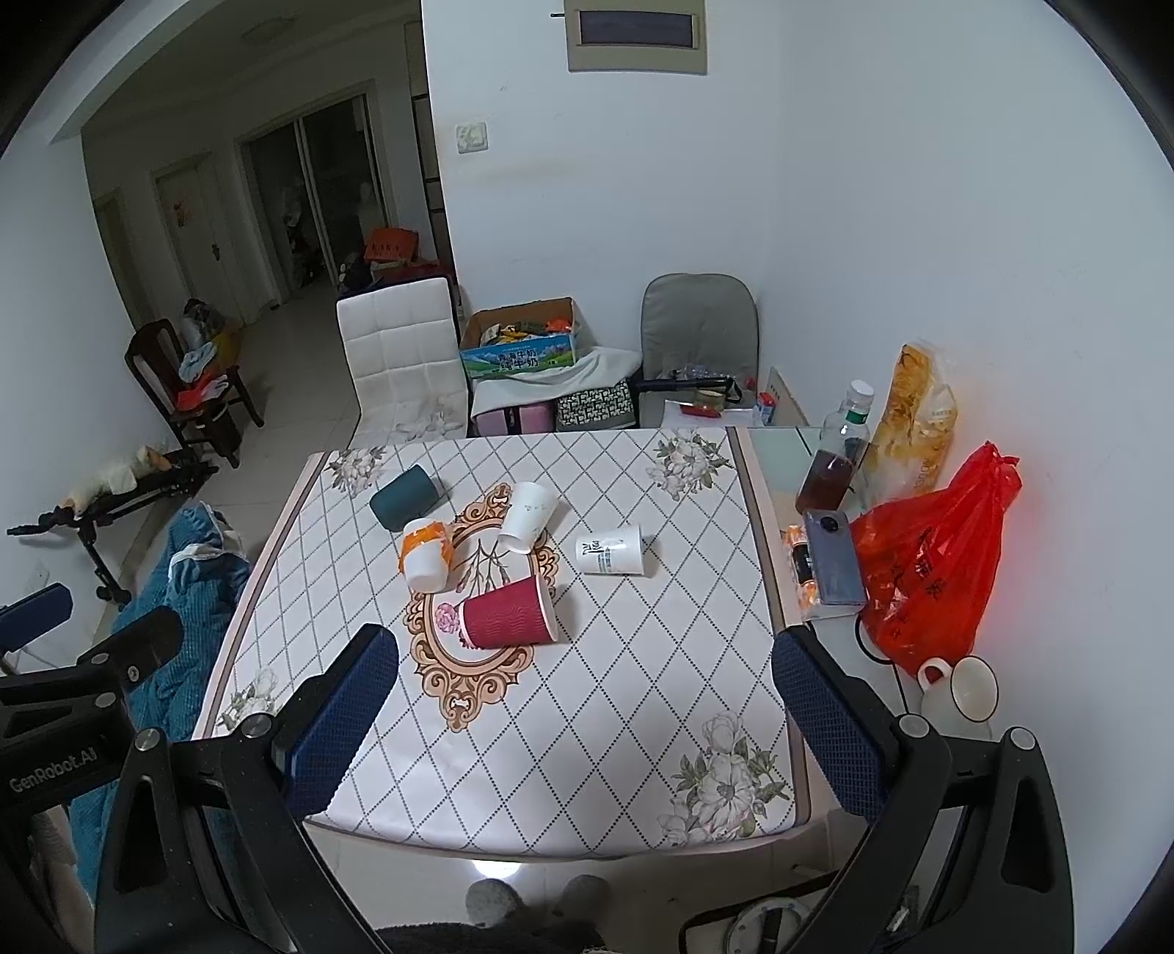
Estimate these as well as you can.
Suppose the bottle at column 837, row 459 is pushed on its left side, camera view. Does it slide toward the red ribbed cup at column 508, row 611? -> No.
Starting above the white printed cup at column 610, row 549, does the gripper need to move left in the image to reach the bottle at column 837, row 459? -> No.
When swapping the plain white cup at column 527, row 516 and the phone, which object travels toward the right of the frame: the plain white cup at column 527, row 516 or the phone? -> The plain white cup.
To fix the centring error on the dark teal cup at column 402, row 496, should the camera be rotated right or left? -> Left.
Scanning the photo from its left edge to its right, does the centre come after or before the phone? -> Before.
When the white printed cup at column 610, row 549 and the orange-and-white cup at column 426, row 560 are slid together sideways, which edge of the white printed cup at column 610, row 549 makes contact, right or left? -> Left.
